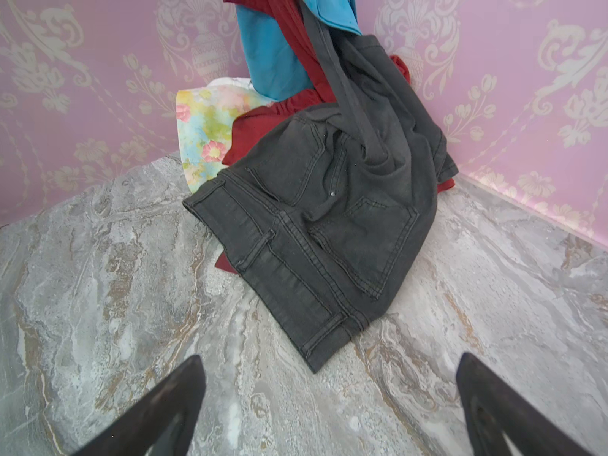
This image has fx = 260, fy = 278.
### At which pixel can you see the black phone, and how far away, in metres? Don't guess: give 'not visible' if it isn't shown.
not visible

### Tell me how far into the scene the spot at (24, 228) sits, measured from the camera. Round it.
0.44 meters

### From where this photo was taken, how far away is the dark grey denim shorts at (317, 220)? Round it. Don't guess: give 'not visible' if it isn't shown.
0.33 meters

### Distance of the grey marble tabletop at (79, 257) from the lens? Round it. Don't guess: give 'not visible' if it isn't shown.
0.39 meters

